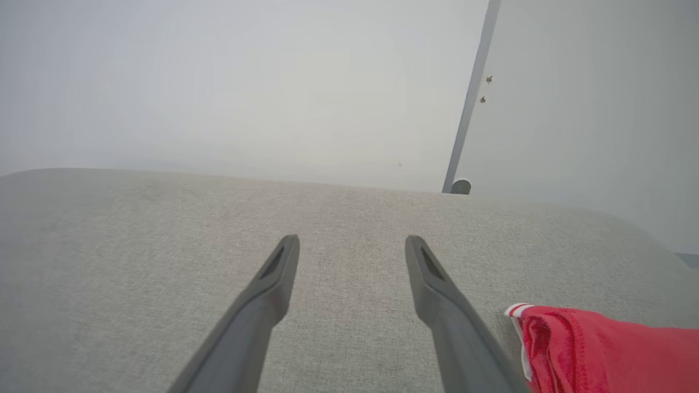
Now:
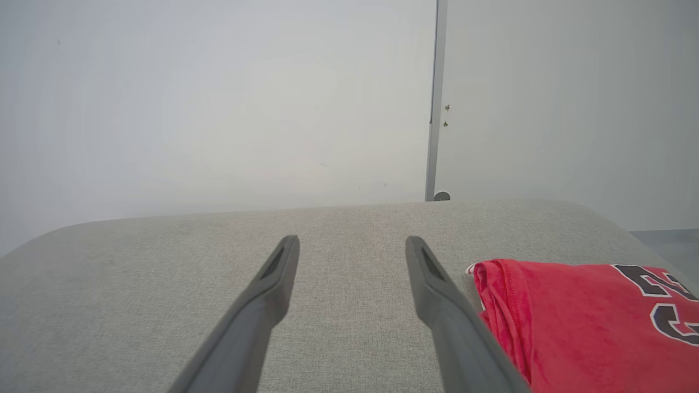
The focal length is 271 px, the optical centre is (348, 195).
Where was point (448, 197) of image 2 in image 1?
[468, 187]
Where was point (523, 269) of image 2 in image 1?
[599, 335]
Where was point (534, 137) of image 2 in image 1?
[583, 131]
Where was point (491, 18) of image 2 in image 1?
out of view
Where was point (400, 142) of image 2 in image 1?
[424, 116]
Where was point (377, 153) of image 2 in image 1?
[395, 125]
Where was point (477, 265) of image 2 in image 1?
[531, 315]
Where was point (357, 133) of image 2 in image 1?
[375, 98]
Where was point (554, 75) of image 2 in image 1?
[626, 58]
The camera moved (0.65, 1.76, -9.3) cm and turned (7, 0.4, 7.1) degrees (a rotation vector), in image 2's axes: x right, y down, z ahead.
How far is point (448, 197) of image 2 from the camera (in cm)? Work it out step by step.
Same point in image 1: (468, 187)
Lens distortion: small
With the camera's turn undone = (468, 187) rotated by (-7, -0.4, -7.1) degrees = (466, 205)
Disparity in x = 466 - 448 = 18 px
Pixels from centre = 466 - 348 = 118 px
Depth = (focal length * move right - pixels from centre * move ahead) / disparity = (271 * 0.65 - 118 * (-9.3)) / 18 = (176.15 - (-1097.4)) / 18 = 1273.55 / 18 = 70.8 cm
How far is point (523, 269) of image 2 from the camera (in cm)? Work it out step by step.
Same point in image 1: (599, 335)
Lens distortion: too large to triangulate
Depth by eye: about 24.7 cm
